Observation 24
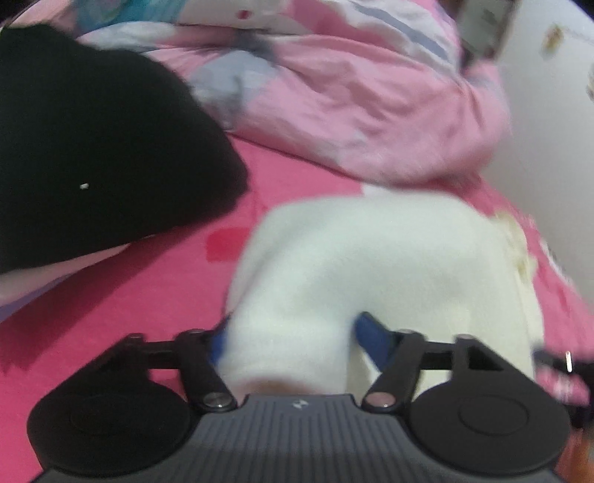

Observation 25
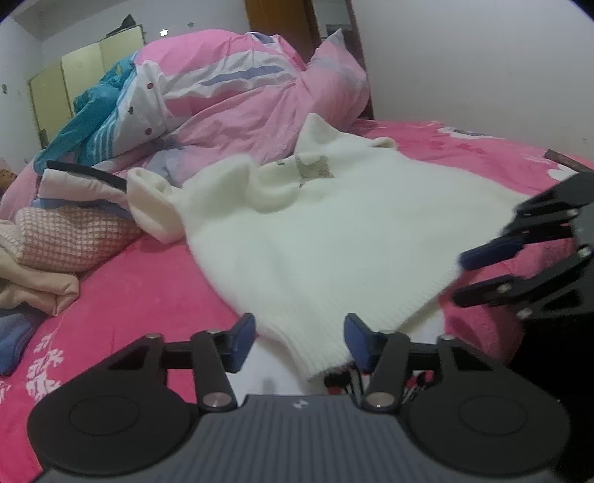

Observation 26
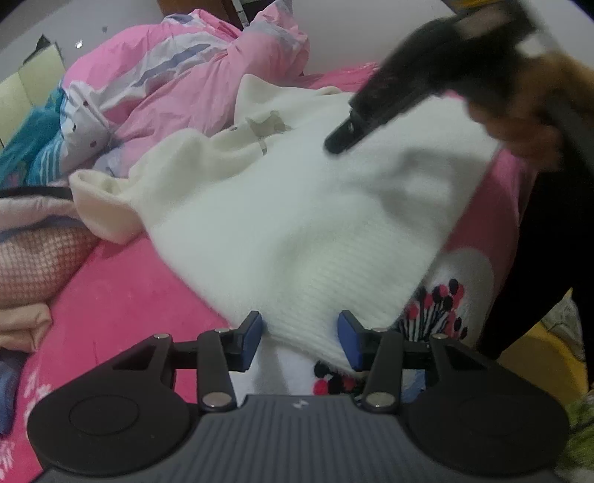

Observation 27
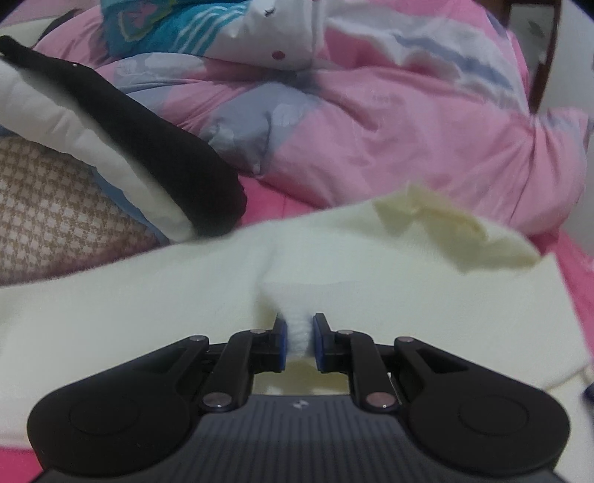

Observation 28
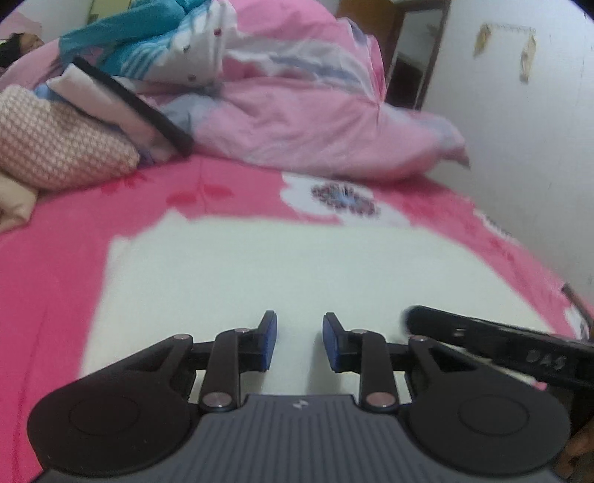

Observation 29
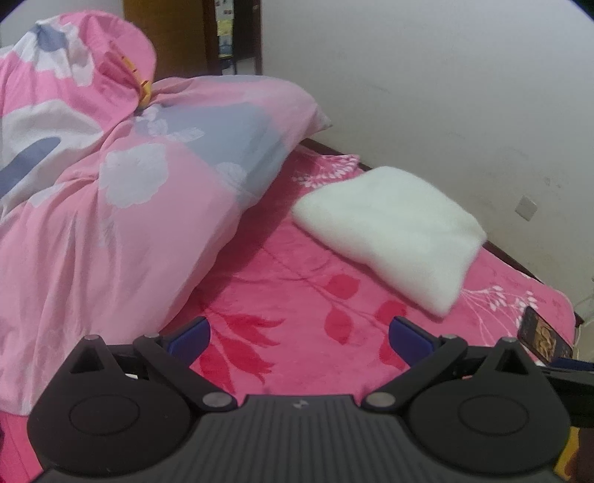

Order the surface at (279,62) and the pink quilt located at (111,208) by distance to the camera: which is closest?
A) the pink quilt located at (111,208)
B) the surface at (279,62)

A) the pink quilt located at (111,208)

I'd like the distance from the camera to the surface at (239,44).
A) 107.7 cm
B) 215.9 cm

B) 215.9 cm

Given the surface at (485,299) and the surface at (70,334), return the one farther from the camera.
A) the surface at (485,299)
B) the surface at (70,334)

A) the surface at (485,299)

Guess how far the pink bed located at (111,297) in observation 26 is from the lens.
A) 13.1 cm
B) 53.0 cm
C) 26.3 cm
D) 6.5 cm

C) 26.3 cm

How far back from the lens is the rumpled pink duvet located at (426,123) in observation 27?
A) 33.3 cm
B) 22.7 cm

A) 33.3 cm

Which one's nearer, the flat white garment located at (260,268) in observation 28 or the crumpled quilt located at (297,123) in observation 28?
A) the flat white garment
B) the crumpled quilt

A) the flat white garment

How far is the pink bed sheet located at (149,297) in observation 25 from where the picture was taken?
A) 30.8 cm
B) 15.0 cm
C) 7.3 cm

A) 30.8 cm

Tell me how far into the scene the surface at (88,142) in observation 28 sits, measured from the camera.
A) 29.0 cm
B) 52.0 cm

A) 29.0 cm

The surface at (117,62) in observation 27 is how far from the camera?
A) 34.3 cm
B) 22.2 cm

A) 34.3 cm

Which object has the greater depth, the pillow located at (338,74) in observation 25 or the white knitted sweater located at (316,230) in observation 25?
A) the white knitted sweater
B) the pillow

B) the pillow

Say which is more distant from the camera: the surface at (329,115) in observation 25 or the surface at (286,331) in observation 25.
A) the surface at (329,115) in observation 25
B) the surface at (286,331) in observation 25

A) the surface at (329,115) in observation 25

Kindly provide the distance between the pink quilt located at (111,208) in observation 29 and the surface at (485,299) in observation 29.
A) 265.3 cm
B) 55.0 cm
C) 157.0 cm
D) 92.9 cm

B) 55.0 cm

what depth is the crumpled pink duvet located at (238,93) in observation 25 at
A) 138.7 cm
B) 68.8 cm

B) 68.8 cm

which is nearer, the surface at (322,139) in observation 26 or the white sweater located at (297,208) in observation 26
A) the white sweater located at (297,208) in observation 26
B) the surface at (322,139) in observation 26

A) the white sweater located at (297,208) in observation 26

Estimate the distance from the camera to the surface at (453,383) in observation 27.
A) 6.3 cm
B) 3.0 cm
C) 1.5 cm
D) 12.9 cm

A) 6.3 cm

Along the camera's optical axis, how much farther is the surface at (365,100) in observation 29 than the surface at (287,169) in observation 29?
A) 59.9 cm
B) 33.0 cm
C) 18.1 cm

A) 59.9 cm

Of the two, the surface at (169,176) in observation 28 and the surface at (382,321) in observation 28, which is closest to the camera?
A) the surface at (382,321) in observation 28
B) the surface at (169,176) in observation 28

A) the surface at (382,321) in observation 28

